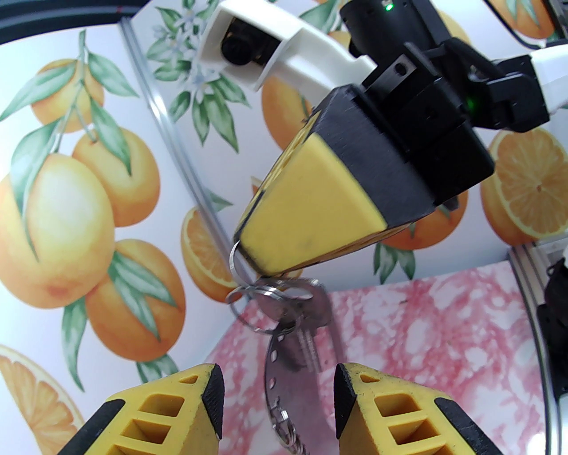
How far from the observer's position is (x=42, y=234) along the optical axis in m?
0.425

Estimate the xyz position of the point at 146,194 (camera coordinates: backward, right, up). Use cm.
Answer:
(-66.2, -31.2, 8.1)

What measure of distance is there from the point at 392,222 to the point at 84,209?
609 mm

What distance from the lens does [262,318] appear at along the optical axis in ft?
2.453

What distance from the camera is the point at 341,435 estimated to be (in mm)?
74

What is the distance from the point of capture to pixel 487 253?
1.829 feet

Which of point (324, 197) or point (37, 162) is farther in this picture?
point (37, 162)

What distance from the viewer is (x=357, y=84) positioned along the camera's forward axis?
13.4 centimetres

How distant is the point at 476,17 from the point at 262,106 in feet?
1.695

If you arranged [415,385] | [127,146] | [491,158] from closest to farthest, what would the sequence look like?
[415,385] → [491,158] → [127,146]

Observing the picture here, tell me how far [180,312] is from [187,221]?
23.5 cm

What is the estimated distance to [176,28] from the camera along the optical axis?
0.597 meters

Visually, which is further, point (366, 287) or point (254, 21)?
point (366, 287)

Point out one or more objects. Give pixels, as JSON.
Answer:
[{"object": "keys", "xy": [310, 320]}, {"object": "keyring", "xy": [270, 355]}]

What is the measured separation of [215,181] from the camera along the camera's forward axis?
0.768 metres

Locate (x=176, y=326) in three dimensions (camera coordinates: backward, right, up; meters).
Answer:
(-0.656, -0.238, -0.231)

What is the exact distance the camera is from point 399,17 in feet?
0.484

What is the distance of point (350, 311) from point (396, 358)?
0.188m
